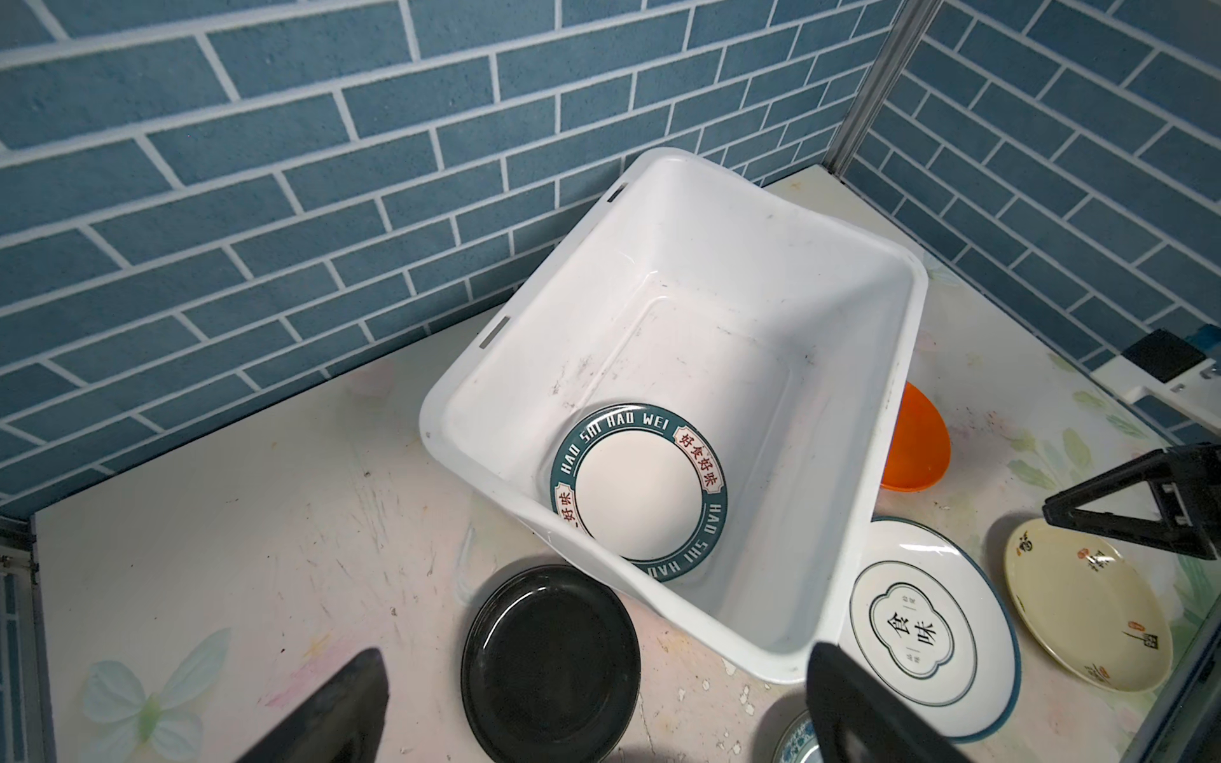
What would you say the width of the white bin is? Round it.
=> approx. 32 cm
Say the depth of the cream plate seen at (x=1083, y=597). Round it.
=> approx. 43 cm
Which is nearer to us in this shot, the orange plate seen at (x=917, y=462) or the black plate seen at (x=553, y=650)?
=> the black plate
